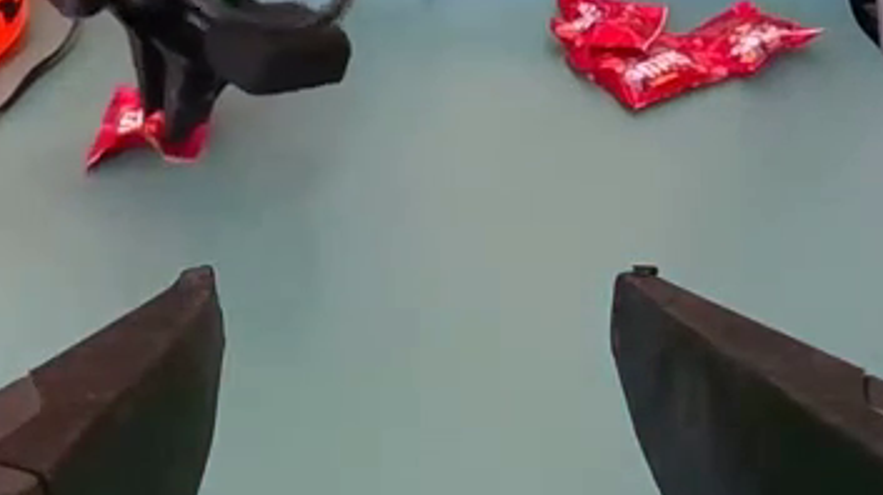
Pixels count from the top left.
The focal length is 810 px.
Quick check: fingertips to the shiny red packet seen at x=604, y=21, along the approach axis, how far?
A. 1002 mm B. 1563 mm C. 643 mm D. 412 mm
D
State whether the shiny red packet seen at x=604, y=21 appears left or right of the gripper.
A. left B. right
B
